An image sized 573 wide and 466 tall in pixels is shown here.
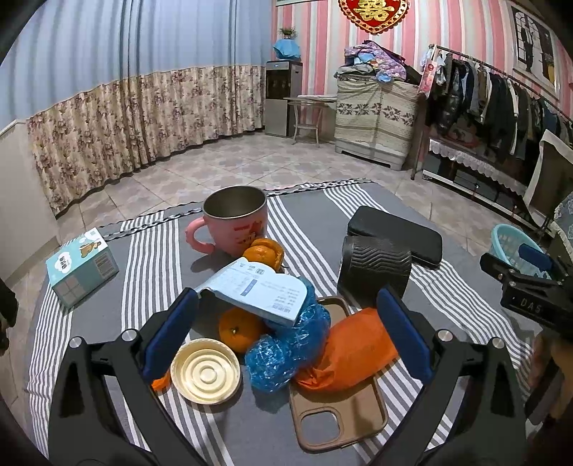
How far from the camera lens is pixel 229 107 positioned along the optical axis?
2.355 m

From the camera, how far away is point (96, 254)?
20.7 centimetres

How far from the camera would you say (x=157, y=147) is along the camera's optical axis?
1.907 m

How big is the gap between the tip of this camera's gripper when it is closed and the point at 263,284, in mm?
52

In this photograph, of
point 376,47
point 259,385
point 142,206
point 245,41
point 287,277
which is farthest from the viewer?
point 245,41

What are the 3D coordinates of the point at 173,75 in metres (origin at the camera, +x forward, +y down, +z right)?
(1.633, -1.548, -1.148)

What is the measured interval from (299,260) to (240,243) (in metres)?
0.078

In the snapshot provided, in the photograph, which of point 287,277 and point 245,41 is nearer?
point 287,277

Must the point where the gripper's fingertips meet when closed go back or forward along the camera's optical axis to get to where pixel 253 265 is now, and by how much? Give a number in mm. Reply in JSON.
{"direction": "forward", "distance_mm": 67}

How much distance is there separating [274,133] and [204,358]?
9.603 ft

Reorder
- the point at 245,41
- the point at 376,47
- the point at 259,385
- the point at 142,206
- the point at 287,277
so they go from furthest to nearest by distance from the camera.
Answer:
the point at 245,41 → the point at 376,47 → the point at 142,206 → the point at 287,277 → the point at 259,385

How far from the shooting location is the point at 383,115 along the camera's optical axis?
1.716 metres

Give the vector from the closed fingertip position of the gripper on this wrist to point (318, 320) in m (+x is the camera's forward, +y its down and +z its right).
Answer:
(0.029, 0.037, 0.026)

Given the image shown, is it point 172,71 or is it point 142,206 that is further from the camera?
point 172,71

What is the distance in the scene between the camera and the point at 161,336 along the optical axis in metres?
0.066

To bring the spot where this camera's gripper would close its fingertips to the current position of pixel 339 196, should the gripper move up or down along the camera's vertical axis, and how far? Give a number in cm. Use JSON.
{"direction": "up", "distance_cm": 9.6}

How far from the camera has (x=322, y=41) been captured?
196.9 cm

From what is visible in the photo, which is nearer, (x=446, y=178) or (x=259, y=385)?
(x=259, y=385)

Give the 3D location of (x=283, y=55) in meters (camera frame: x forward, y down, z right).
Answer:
(2.107, -2.117, -0.028)

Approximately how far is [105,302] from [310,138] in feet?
8.787

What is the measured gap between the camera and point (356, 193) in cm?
42.4

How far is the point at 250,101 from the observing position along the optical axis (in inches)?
99.47

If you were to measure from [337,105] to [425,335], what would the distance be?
2.319 m

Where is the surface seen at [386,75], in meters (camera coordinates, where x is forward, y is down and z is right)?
(1.458, -1.341, 0.884)

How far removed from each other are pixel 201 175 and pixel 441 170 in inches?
86.17

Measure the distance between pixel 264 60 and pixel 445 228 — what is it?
2863 millimetres

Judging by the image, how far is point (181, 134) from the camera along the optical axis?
81.57 inches
